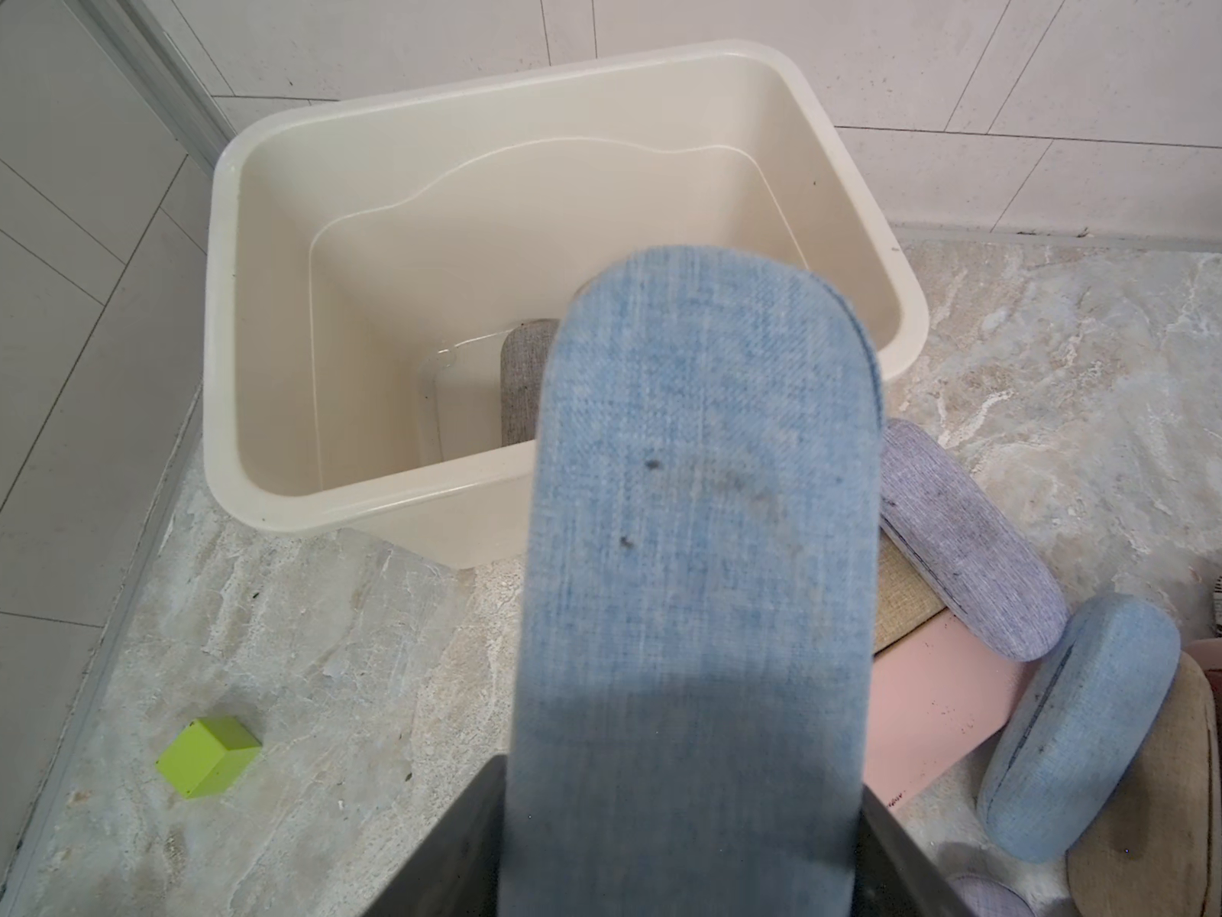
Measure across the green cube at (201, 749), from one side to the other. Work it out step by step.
True size ≈ 4.1 cm
Edge pixels: (182, 730), (233, 781)
Apparent size = √((233 − 182)² + (781 − 730)²) = 72 px
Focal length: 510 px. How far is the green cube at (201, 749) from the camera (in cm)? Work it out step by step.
Depth = focal length × true size / apparent size = 510 × 4.1 / 72 = 29.0 cm
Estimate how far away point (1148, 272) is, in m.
0.474
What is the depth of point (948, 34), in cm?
38.1
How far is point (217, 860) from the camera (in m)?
0.301
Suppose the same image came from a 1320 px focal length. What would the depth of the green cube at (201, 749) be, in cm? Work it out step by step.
Depth = focal length × true size / apparent size = 1320 × 4.1 / 72 = 75.2 cm
